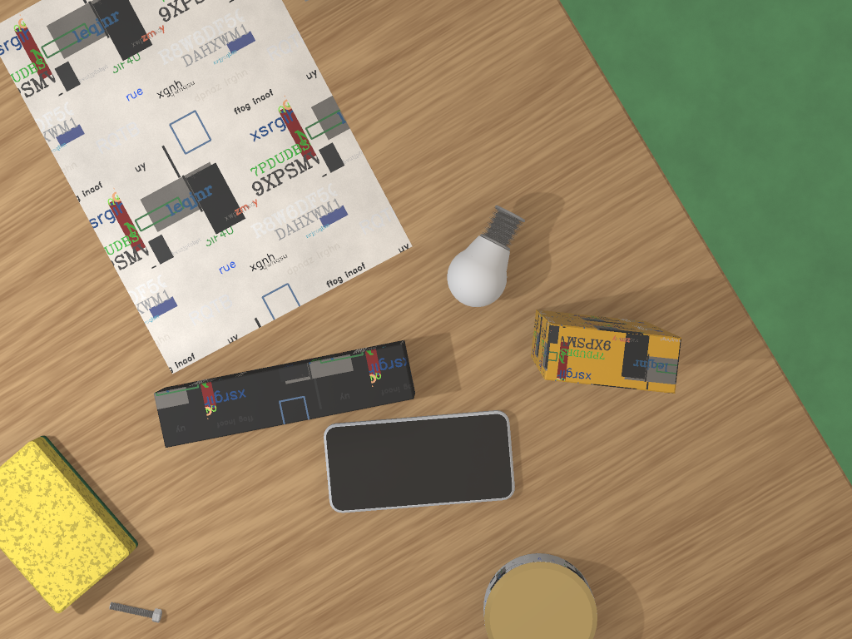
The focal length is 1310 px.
### Give the depth of pixel 440,397 relative to the camera.
The z-distance from the camera to pixel 440,397 is 100.7 cm.

### distance from camera to the bolt at 137,611?
The bolt at 137,611 sits 101.6 cm from the camera.

### Can you tell how far the box at 284,393 is from the camera?
Along the camera's viewing axis, the box at 284,393 is 97.0 cm out.

### Estimate how far the bolt at 137,611 lies from the phone at 419,461 in the physical scene.
The phone at 419,461 and the bolt at 137,611 are 24.9 cm apart.

### Distance of the box at 284,393 relative to pixel 616,393?
Taking depth into account, pixel 616,393 and the box at 284,393 are 25.3 cm apart.

### Between pixel 266,314 and pixel 25,15, how far is it?
The distance separating pixel 25,15 and pixel 266,314 is roughly 29.1 cm.

